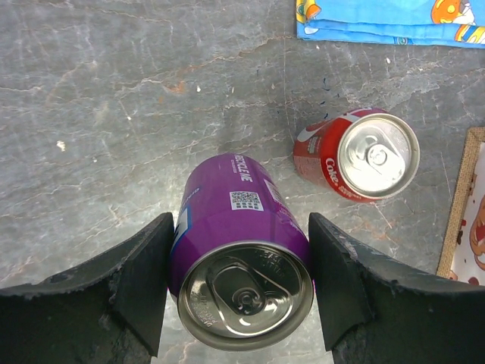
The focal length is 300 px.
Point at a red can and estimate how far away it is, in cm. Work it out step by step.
Location: (361, 153)
Edge pixels: (343, 114), (372, 200)
Span in the image = sqrt((372 - 343)**2 + (200 - 114)**2) = 91 px
Actual span ~ 5.9 cm
Depth = focal length * actual span / span in the image = 300 * 5.9 / 91 = 19.5 cm
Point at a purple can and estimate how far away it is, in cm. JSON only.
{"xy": [241, 286], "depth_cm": 11.0}
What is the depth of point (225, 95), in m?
0.288
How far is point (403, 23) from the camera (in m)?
0.280
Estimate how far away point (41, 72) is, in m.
0.276
